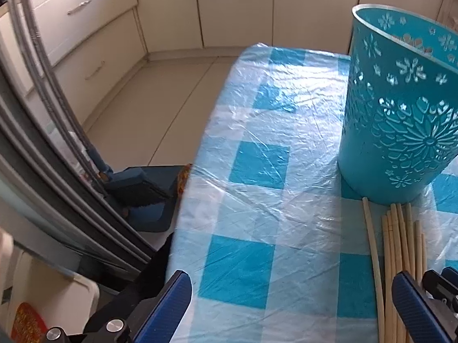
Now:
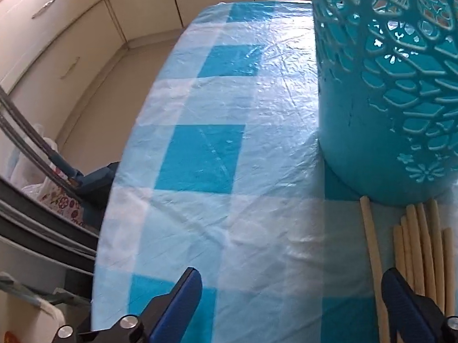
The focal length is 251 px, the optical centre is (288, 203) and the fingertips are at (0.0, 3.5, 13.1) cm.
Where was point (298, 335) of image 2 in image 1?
[325, 274]
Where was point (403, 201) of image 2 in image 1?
[388, 200]
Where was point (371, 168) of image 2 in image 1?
[370, 178]
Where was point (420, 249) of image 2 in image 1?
[398, 231]
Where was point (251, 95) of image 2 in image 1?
[292, 127]
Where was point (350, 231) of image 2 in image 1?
[356, 216]
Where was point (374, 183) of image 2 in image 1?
[371, 188]
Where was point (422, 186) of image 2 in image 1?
[399, 191]
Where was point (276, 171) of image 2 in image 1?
[311, 178]
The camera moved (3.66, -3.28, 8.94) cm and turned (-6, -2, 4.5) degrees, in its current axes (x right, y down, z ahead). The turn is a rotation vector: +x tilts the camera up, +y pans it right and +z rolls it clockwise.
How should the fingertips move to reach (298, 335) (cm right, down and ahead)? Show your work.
Match in image 1: (325, 274)
Lens distortion: too large to triangulate
Depth ≈ 11.6 cm
Right of the camera ≈ 0.5 cm
Down from the camera ≈ 6.8 cm
From the fingertips = (right, down, depth) - fingertips = (0.5, 6.8, 11.6) - (0.0, 3.5, 13.1) = (0.5, 3.3, -1.5) cm
Between the fingers? no
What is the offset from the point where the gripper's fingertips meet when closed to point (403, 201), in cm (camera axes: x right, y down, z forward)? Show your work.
Match in image 1: (388, 200)
Lens distortion: small
Corrected for the turn = (388, 200) rotated by (6, 2, -4.5) degrees = (398, 165)
Parallax in y = 165 - 201 = -36 px
Pixels from centre = 165 - 203 = -38 px
Depth = (focal length · move down - pixels from centre · move ahead) / parallax = (251 · (-3.28) - (-38) · 8.94) / (-36) = (-823.28 - (-339.72)) / (-36) = -483.56 / (-36) = 13.4 cm
Right of the camera ≈ 6.6 cm
Down from the camera ≈ -0.1 cm
From the fingertips = (right, down, depth) - fingertips = (6.6, -0.1, 13.4) - (0.0, 3.5, 13.1) = (6.6, -3.6, 0.3) cm
Between the fingers? no
